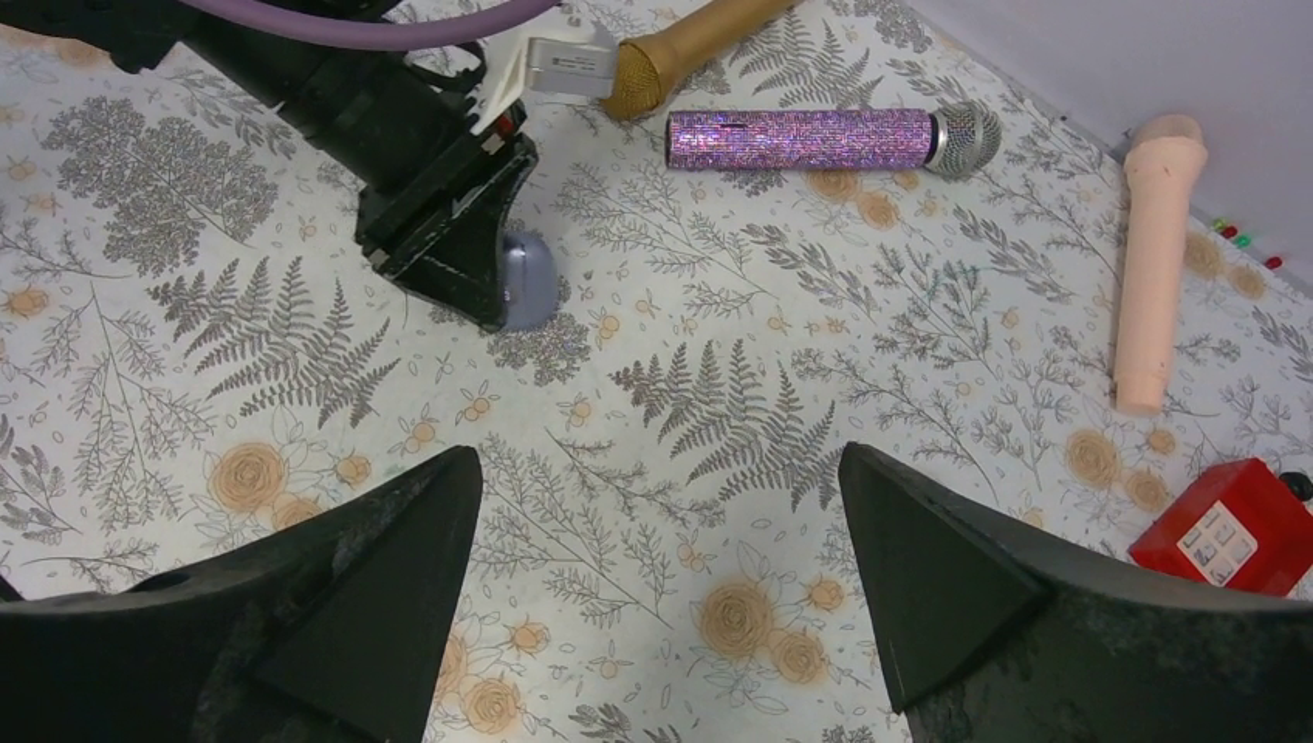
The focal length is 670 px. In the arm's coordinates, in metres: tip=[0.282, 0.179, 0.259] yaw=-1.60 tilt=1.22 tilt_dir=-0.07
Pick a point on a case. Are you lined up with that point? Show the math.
Case: at (528, 299)
Spot straight below the gripper: (614, 556)
Offset right in the image ≈ -0.055 m
Offset up in the image ≈ 0.143 m
Image right, in the arm's axes = (cos(yaw), sin(yaw)) = (cos(-1.60), sin(-1.60)) = (-0.029, -1.000)
Image up, in the arm's axes = (-sin(yaw), cos(yaw)) = (1.000, -0.029)
Move = offset right × image right + offset up × image up = -0.055 × (-0.029, -1.000) + 0.143 × (1.000, -0.029) = (0.145, 0.051) m
Goal = tip + move = (0.282, 0.179) + (0.145, 0.051) = (0.427, 0.230) m
Distance to move = √(0.145² + 0.051²) = 0.154 m
Lined up (within 0.02 m)? 0.154 ≥ 0.02, so no
